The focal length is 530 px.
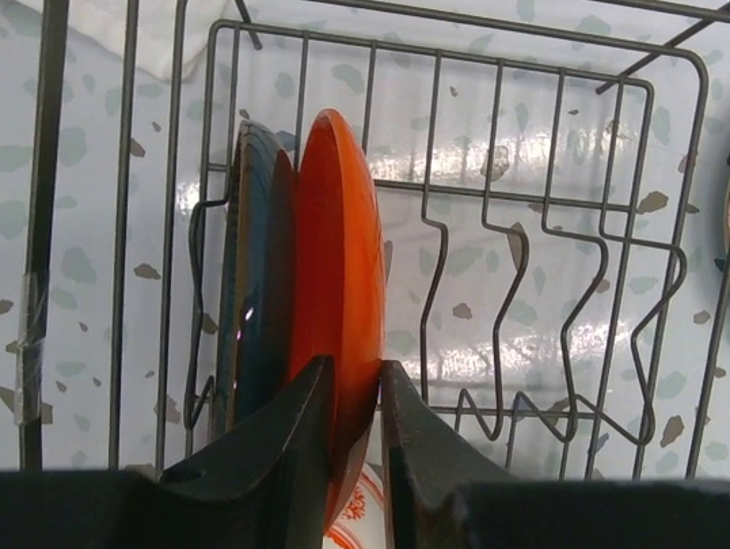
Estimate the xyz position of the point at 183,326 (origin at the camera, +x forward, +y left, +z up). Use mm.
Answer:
(270, 91, -26)

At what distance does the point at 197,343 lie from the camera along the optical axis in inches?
10.37

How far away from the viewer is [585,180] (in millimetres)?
276

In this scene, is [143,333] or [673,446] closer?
[143,333]

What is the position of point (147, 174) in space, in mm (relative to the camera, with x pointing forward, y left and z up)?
(260, 105, 48)

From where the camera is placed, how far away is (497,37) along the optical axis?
26.3cm

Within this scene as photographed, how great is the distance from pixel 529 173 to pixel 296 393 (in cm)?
20.6

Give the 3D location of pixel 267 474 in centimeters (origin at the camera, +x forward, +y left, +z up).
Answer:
(7.1, 1.3, -2.7)

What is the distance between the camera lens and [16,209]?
0.258m

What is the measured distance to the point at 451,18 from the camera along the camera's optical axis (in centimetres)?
21.1

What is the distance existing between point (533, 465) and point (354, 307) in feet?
0.708

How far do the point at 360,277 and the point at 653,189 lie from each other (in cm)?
21.9

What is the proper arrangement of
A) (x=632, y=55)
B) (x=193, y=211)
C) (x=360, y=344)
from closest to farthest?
(x=360, y=344)
(x=193, y=211)
(x=632, y=55)

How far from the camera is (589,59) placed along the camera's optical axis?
0.879 ft

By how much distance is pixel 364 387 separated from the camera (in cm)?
13.5

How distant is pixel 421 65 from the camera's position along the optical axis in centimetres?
26.2

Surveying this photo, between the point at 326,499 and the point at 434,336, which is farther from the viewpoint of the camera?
the point at 434,336

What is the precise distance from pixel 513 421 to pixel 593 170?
14.3 cm

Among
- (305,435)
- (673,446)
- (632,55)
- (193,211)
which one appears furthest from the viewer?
(673,446)

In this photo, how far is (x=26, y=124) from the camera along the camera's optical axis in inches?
9.94

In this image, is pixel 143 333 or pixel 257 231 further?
pixel 143 333

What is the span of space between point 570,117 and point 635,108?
0.037 meters

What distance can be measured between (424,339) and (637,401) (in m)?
0.132
